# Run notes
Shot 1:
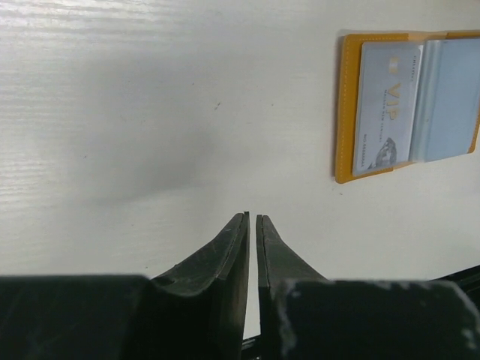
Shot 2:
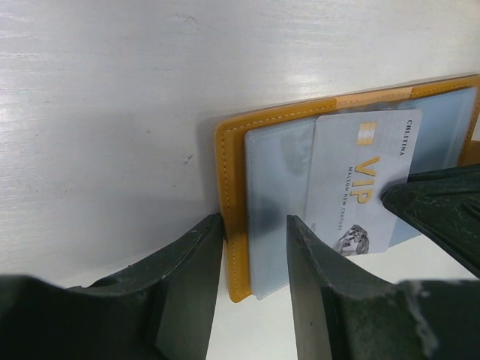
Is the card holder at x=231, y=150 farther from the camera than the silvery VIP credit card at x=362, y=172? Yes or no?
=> No.
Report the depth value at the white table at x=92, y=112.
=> Approximately 111 mm.
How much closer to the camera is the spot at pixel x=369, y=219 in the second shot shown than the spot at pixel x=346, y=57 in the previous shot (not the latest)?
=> 36 mm.
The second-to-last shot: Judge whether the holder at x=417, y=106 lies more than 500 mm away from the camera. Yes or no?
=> No.
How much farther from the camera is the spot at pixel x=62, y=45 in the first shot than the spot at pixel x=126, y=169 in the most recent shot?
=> 39 mm.
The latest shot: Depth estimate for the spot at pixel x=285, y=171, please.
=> Approximately 141 mm.
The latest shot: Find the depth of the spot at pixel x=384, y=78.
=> Approximately 147 mm.
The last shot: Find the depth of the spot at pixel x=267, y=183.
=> Approximately 140 mm.
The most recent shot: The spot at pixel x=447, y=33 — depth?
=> Approximately 148 mm.
